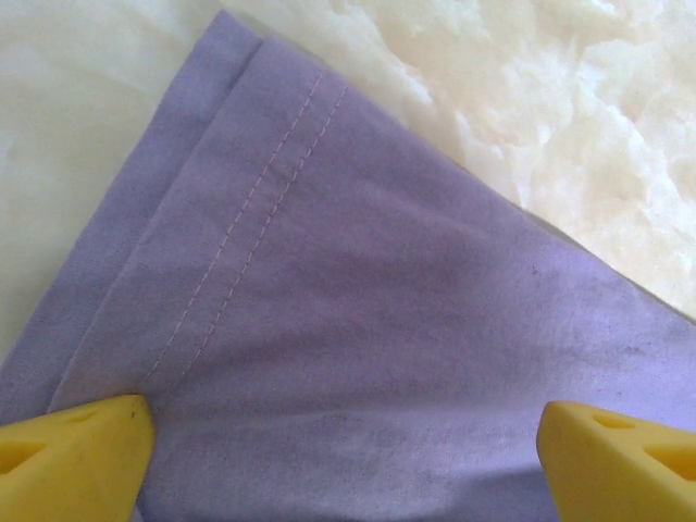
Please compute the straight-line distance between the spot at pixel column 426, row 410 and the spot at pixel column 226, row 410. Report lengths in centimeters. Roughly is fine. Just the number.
6
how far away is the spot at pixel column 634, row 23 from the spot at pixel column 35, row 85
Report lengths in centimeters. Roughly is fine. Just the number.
19
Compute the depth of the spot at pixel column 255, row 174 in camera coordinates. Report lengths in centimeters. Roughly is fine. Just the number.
11
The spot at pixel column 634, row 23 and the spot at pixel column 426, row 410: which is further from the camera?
spot at pixel column 634, row 23
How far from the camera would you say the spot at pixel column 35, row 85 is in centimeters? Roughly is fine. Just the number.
9
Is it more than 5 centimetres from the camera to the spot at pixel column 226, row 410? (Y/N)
Y
